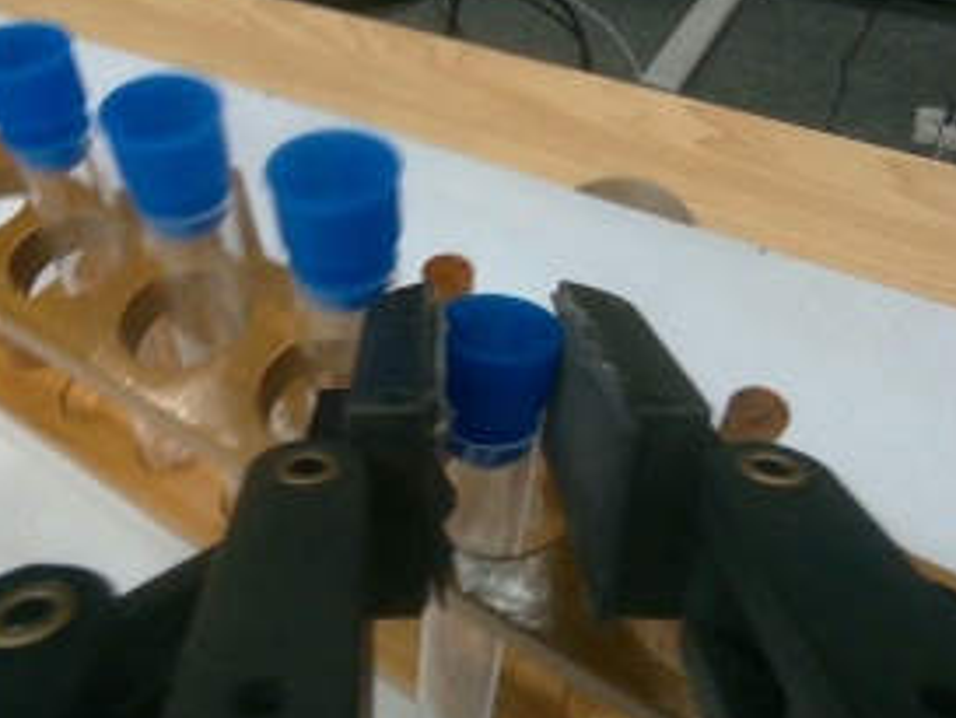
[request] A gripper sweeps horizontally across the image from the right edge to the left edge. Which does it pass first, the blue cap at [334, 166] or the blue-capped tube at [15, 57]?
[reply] the blue cap
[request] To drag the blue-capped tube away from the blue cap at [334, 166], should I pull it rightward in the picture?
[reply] no
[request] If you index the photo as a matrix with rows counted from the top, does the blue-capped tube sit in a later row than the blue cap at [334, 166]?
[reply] no
